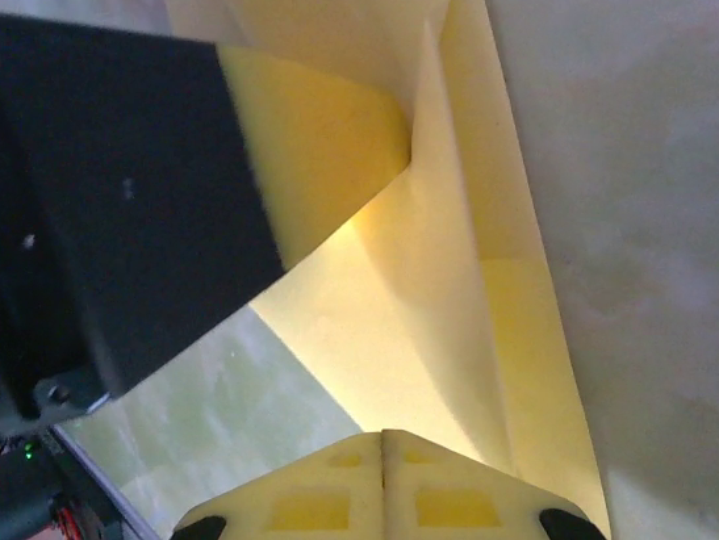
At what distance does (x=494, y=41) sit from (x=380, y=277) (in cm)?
5.6

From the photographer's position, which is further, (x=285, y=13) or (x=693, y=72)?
(x=285, y=13)

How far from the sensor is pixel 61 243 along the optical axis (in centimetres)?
7.5

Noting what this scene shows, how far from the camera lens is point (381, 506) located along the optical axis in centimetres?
6.6

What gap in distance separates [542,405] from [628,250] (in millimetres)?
36

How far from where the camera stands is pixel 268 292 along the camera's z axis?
0.152 m

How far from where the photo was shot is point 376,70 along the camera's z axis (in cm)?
10.6

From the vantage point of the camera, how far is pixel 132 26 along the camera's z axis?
16.6 cm

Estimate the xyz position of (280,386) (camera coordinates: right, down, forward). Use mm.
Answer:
(-25, 36, 162)

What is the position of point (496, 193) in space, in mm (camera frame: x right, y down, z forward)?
(26, -14, 95)

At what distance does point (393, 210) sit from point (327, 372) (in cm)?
5.5

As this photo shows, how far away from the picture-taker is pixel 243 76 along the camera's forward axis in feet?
0.246

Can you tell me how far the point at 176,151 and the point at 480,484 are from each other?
2.54 inches

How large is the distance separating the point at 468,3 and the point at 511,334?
6.2cm

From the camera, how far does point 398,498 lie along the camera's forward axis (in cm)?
6.8

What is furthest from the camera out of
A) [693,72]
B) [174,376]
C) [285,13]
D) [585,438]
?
[174,376]

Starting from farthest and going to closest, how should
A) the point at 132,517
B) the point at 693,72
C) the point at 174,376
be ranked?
the point at 132,517 > the point at 174,376 > the point at 693,72

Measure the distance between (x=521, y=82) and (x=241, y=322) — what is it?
0.380 ft

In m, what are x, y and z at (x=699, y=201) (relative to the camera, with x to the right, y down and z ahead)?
(0.050, -0.010, 0.073)

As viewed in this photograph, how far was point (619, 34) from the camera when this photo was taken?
0.074 m

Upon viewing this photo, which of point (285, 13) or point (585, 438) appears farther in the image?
point (285, 13)

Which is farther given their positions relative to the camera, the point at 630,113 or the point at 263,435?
the point at 263,435

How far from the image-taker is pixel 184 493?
240 millimetres
